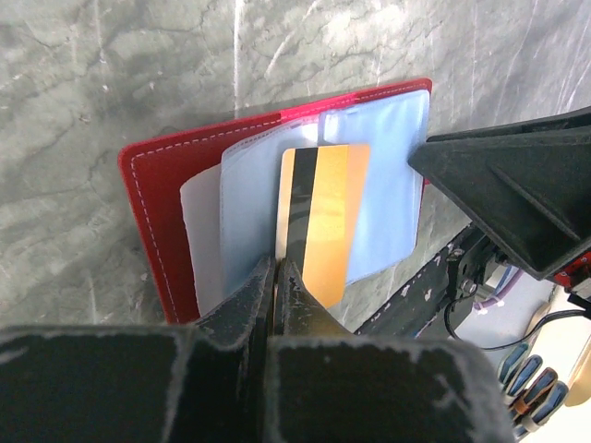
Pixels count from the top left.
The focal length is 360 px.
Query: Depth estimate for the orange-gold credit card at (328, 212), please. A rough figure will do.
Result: Approximately 16cm.
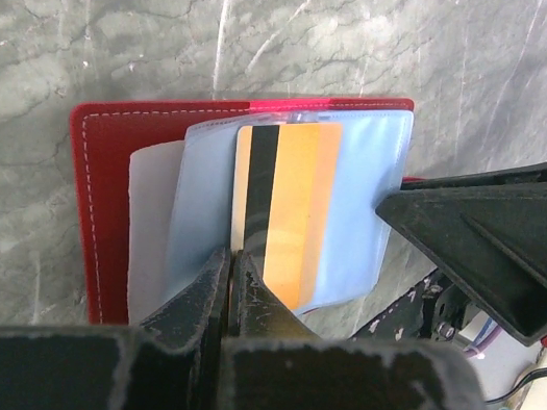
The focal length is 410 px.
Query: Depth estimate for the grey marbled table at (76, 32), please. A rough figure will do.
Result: Approximately 10cm.
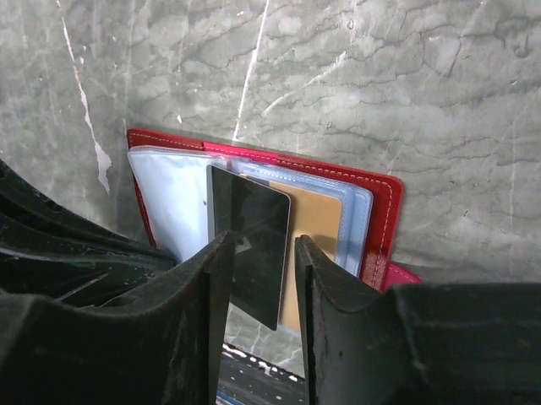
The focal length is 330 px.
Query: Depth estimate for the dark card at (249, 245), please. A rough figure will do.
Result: Approximately 18cm.
